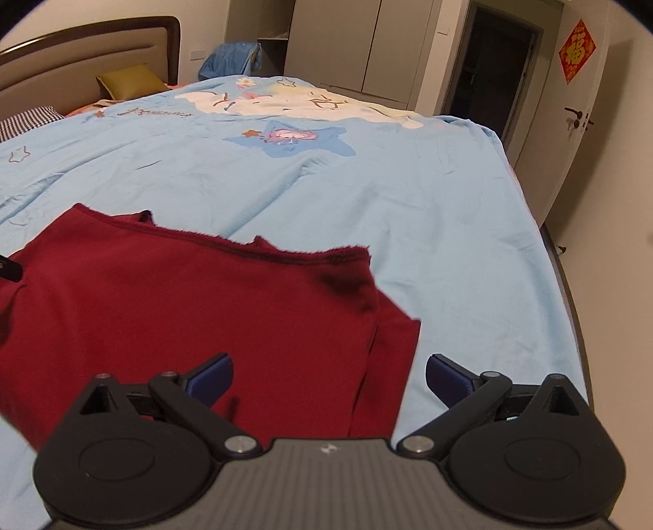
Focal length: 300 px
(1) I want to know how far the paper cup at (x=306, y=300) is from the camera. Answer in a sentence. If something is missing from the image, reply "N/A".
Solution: N/A
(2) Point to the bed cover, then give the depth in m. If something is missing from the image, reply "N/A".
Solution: (x=449, y=245), 0.363 metres
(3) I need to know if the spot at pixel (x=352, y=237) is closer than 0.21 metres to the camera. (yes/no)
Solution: No.
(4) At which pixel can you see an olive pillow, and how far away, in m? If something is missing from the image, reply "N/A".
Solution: (x=131, y=82), 1.223 metres
